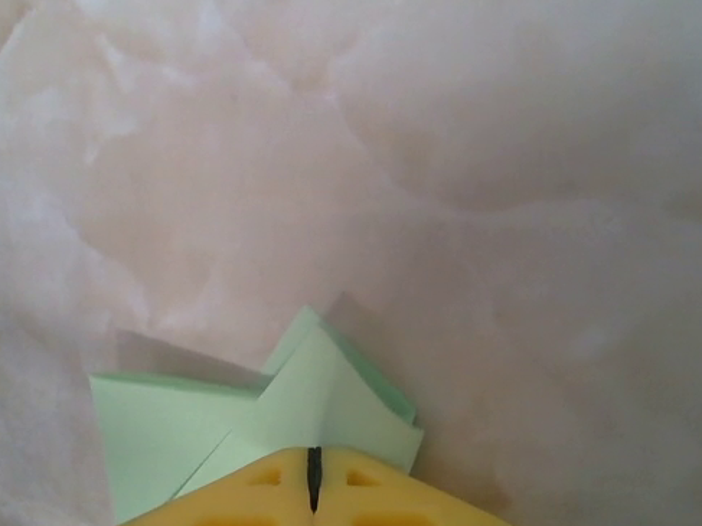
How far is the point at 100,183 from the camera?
0.388 feet

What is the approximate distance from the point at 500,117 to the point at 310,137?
0.03m

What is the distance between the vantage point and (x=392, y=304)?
0.09 m

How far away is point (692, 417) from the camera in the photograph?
7.3 cm

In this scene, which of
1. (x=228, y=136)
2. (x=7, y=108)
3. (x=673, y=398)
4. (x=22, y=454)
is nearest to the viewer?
(x=673, y=398)

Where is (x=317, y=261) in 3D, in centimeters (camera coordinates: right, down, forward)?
(-0.6, 0.0, 9.5)

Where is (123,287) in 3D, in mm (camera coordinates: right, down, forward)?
(-50, 5, 120)

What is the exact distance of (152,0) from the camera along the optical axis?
104 millimetres

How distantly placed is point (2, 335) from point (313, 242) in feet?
0.34

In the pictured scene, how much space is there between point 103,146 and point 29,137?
0.03 m

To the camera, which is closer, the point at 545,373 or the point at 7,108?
the point at 545,373

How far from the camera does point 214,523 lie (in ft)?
0.23

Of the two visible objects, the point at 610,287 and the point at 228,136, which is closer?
the point at 610,287

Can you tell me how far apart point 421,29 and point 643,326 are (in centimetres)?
5.0

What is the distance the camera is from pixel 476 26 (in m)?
0.08

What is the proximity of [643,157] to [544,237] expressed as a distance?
15 mm

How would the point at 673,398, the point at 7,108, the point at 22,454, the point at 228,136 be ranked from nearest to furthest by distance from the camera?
the point at 673,398 < the point at 228,136 < the point at 7,108 < the point at 22,454

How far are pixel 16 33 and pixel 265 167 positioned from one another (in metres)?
0.08

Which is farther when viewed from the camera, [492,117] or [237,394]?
[237,394]

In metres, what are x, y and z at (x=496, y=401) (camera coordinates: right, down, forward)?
(0.021, 0.020, 0.084)

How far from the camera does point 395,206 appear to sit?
8.7 centimetres

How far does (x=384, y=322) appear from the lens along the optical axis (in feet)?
0.30

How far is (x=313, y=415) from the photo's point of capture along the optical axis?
0.317 feet
